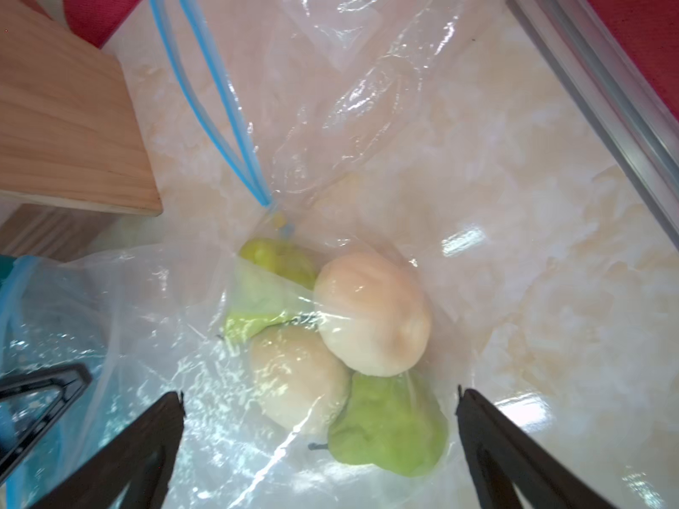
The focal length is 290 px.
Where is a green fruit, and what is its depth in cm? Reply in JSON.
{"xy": [389, 428], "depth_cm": 18.3}
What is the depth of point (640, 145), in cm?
18.7
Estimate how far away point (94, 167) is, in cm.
26.8
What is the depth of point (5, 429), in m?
0.16
